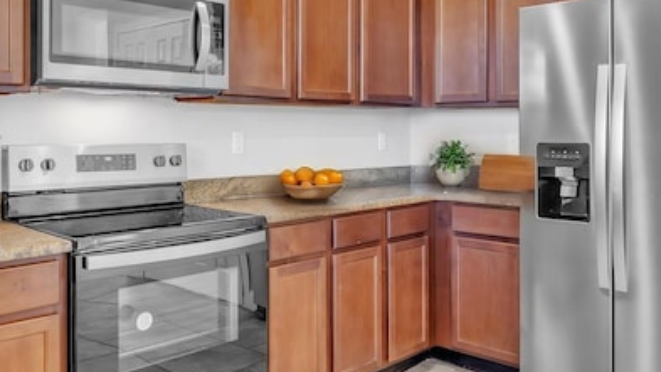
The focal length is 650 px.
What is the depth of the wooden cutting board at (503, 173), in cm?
300.0
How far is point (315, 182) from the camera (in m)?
3.264
